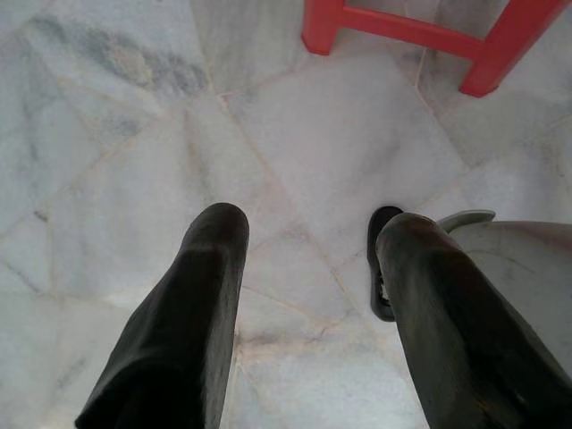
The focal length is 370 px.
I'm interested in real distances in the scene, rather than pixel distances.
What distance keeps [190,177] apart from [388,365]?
0.49 m

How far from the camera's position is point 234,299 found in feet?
0.28

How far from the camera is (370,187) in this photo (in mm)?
629

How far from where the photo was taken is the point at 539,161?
599mm

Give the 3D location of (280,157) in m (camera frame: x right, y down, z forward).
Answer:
(-0.012, -0.103, 0.645)

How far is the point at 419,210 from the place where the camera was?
0.62 metres

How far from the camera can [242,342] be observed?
2.179 ft

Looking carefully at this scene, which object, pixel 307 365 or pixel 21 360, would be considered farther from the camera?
pixel 21 360

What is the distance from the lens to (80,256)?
703mm

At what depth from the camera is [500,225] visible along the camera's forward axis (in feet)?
0.66

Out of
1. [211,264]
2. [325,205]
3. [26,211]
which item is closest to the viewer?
[211,264]

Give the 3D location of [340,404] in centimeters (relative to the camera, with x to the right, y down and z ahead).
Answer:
(9.5, 33.7, 64.5)

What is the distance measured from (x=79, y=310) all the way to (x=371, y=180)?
609 mm

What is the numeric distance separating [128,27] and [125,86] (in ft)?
0.36

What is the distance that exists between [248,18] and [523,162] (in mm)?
537

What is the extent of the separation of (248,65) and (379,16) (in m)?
0.25

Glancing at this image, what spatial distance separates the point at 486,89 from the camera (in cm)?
58.3

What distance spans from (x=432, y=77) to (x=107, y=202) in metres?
0.63

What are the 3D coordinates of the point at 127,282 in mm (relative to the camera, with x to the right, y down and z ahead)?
(-305, 128, 691)

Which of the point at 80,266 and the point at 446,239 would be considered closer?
the point at 446,239

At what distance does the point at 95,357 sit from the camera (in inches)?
27.78

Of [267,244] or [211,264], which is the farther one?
[267,244]

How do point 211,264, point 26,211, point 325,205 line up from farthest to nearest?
point 26,211, point 325,205, point 211,264
